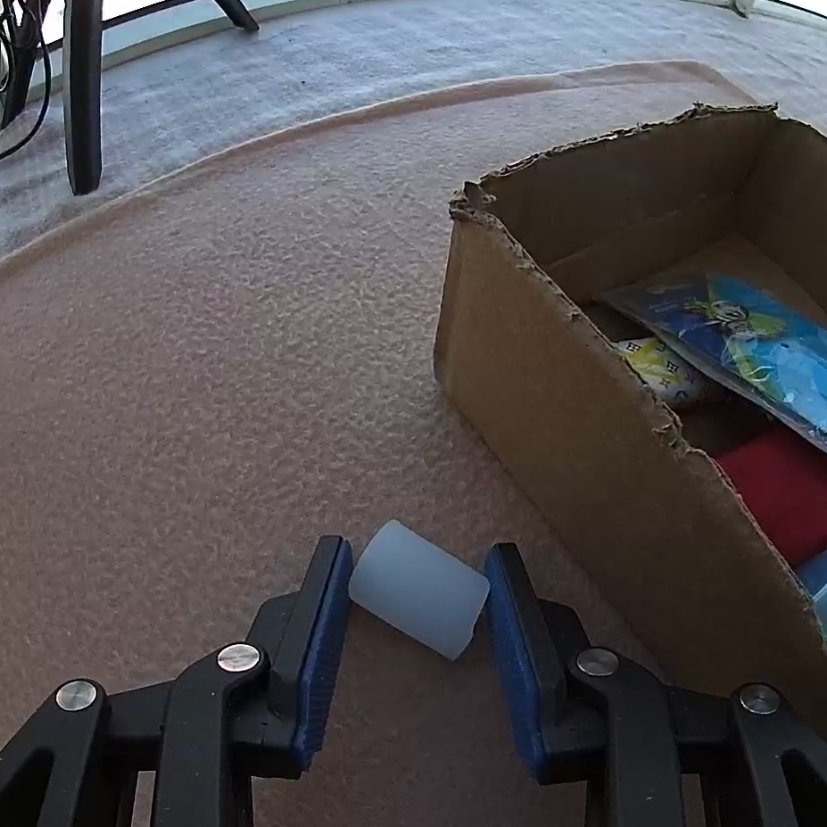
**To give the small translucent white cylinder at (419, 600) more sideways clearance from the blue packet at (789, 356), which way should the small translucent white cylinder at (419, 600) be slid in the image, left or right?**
left

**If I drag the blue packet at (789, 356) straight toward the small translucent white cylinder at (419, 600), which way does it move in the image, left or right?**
left

